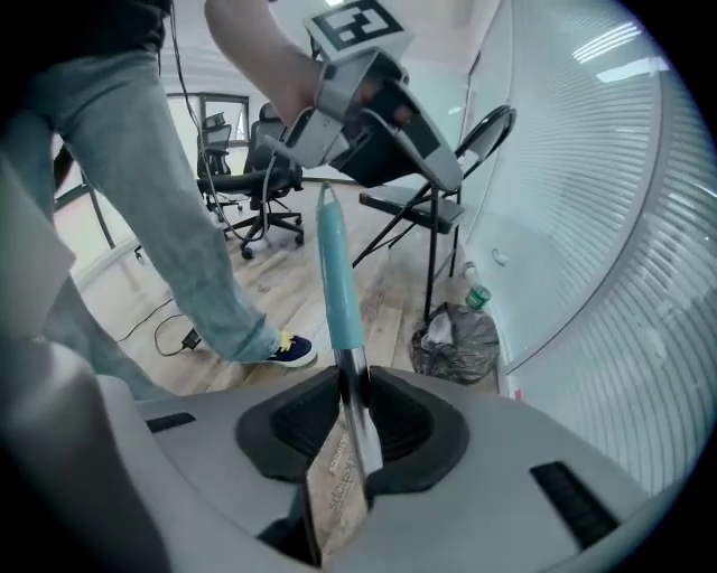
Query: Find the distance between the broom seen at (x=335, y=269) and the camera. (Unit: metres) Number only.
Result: 0.108
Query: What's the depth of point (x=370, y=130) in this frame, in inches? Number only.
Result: 4.8
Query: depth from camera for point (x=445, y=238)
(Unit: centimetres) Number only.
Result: 136.8
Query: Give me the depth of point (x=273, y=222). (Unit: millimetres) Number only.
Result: 1075
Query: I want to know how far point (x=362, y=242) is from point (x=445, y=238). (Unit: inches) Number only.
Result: 30.1
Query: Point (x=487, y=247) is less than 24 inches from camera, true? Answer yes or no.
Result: no
